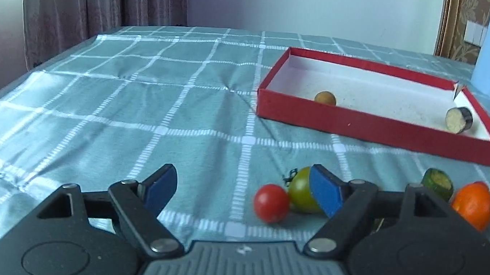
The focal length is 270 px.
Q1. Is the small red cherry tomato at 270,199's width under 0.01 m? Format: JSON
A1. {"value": false}

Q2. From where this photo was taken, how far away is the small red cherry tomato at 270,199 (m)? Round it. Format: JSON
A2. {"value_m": 0.17}

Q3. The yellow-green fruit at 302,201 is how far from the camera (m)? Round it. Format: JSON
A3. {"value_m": 0.17}

